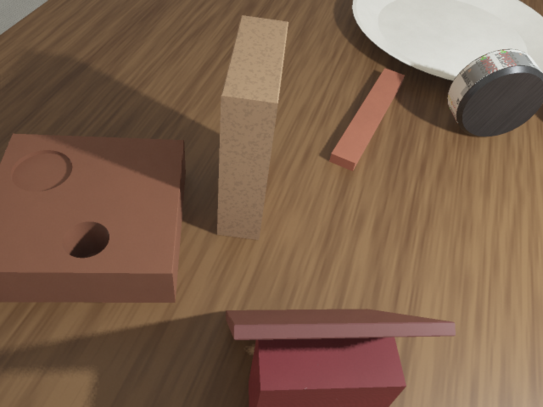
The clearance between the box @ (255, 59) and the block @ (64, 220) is 28 millimetres.
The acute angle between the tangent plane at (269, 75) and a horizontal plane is 0°.
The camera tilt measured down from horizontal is 49°.
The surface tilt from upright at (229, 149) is 0°.
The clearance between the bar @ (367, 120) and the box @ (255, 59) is 56 millimetres.
